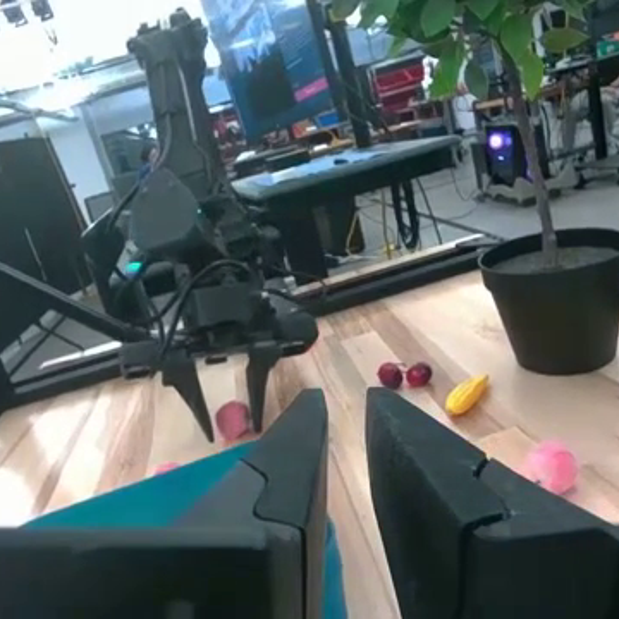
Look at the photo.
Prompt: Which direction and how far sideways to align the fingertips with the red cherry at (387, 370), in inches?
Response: right 3 inches

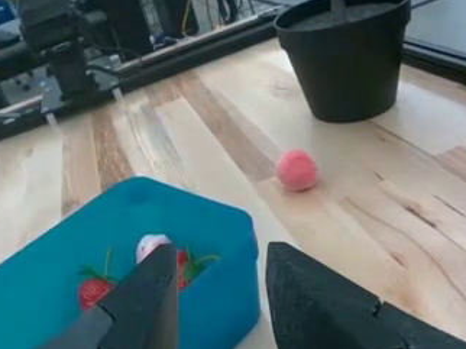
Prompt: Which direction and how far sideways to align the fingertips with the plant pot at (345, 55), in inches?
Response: right 5 inches

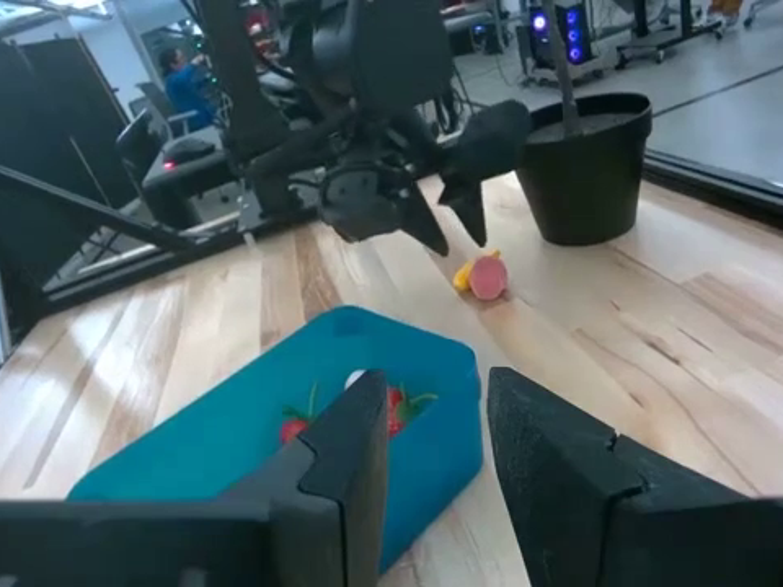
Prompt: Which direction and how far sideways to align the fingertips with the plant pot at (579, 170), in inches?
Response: right 5 inches

